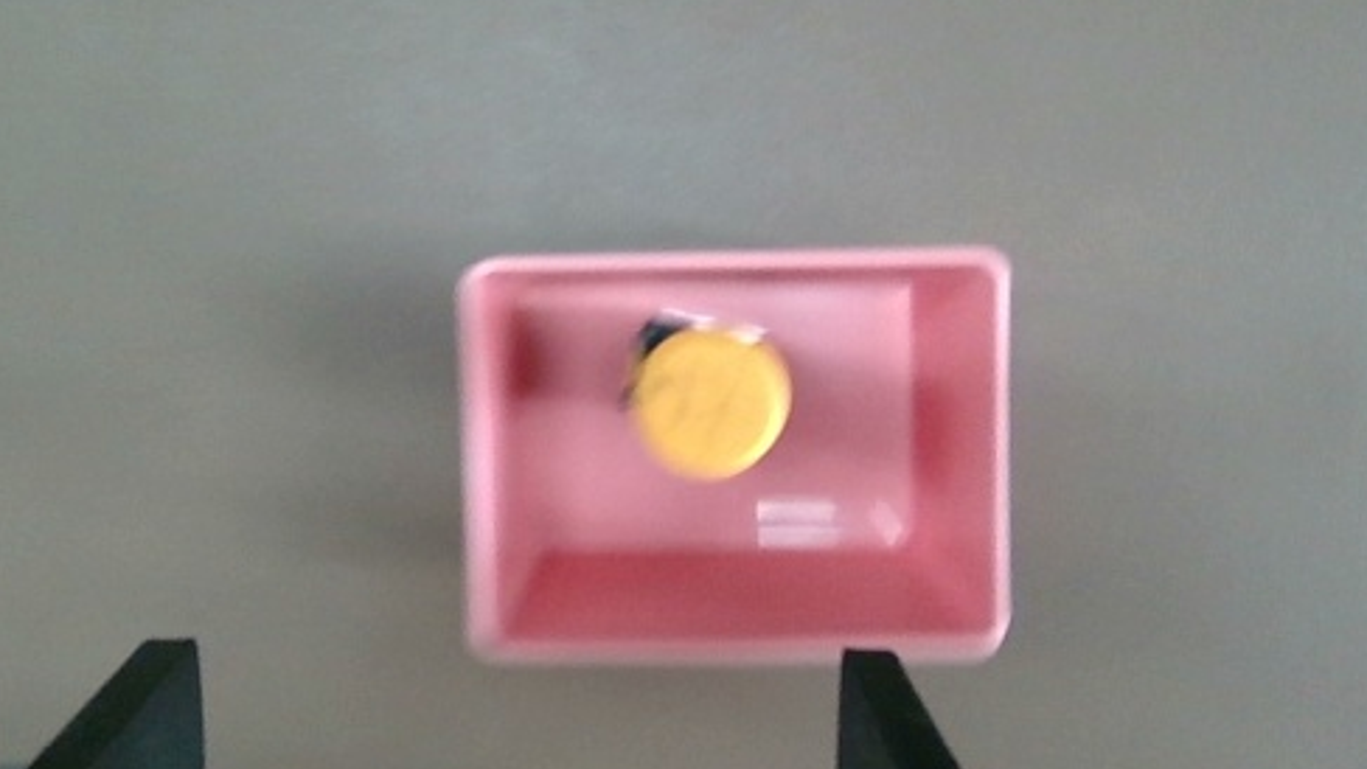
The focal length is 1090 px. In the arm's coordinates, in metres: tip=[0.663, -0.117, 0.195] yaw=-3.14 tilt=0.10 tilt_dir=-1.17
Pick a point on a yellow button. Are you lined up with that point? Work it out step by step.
Yellow button: at (711, 388)
Spot straight below the gripper: (588, 444)
Gap right in the picture ≈ 0.035 m
Gap up in the picture ≈ 0.029 m
Picture right, in the arm's axes = (cos(yaw), sin(yaw)) = (cos(-3.14), sin(-3.14)) = (-1.000, -0.002)
Picture up, in the arm's axes = (-sin(yaw), cos(yaw)) = (0.002, -1.000)
Move = gap right · picture right + gap up · picture up = 0.035 · (-1.000, -0.002) + 0.029 · (0.002, -1.000) = (-0.035, -0.029) m
New position = tip + move = (0.663, -0.117) + (-0.035, -0.029) = (0.628, -0.146) m
Distance to move = √((-0.035)² + (-0.029)²) = 0.045 m
Lined up (within 0.02 m)? 0.045 ≥ 0.02, so no
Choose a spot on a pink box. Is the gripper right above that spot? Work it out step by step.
Pink box: at (860, 540)
Spot straight below the gripper: (588, 444)
Gap right in the picture ≈ 0.090 m
Gap up in the picture ≈ -0.033 m
Picture right, in the arm's axes = (cos(yaw), sin(yaw)) = (cos(-3.14), sin(-3.14)) = (-1.000, -0.002)
Picture up, in the arm's axes = (-sin(yaw), cos(yaw)) = (0.002, -1.000)
Move = gap right · picture right + gap up · picture up = 0.090 · (-1.000, -0.002) + (-0.033) · (0.002, -1.000) = (-0.090, 0.033) m
New position = tip + move = (0.663, -0.117) + (-0.090, 0.033) = (0.573, -0.084) m
Distance to move = √((-0.090)² + 0.033²) = 0.096 m
Lined up (within 0.02 m)? 0.096 ≥ 0.02, so no
